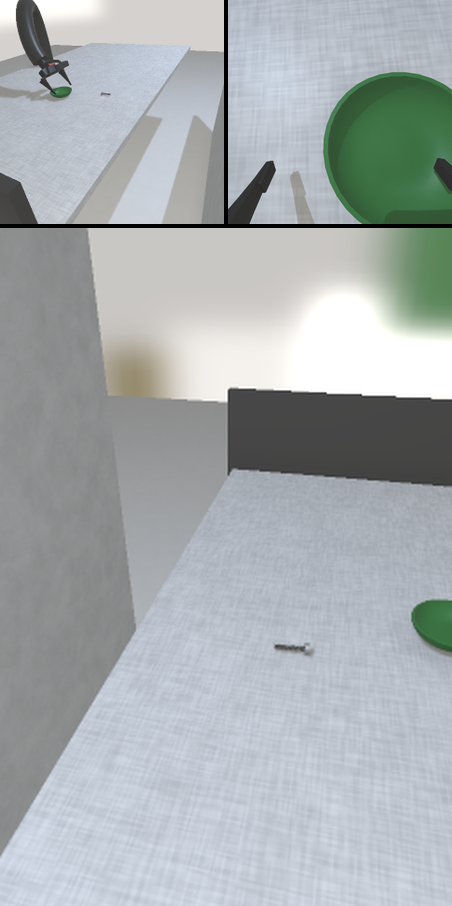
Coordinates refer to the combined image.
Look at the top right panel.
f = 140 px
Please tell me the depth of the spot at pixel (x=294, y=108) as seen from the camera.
124 mm
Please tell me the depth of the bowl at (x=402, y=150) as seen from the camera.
111 mm
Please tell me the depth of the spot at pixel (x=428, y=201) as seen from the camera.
97 mm
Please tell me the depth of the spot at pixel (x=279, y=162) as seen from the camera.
115 mm
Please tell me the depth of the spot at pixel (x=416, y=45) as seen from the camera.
134 mm
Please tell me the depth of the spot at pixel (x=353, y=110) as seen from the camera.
110 mm
